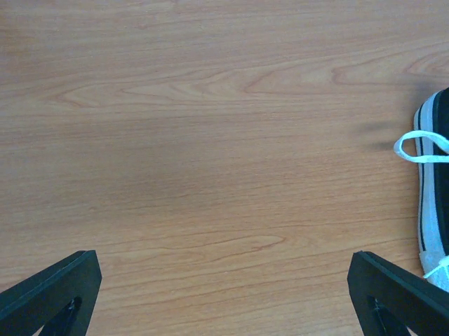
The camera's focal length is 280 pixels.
Input: How far left or right should I steer the arm to line up with the shoe?
Output: 7 in to the right.
Input: How deep is the shoe relative to the fingertips, in the gripper's pointing direction?
Output: 6 in.
